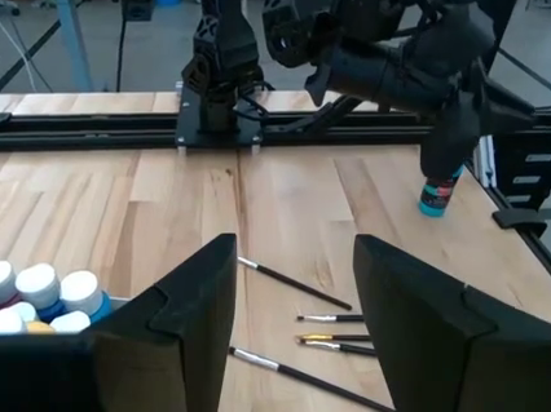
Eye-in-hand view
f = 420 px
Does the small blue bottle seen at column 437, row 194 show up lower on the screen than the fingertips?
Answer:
No.
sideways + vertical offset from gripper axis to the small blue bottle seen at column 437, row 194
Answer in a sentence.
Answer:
Move 20.2 cm right and 12.8 cm down.
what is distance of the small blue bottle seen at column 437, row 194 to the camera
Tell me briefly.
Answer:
Maybe 50.0 cm.
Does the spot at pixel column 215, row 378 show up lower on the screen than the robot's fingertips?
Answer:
Yes.
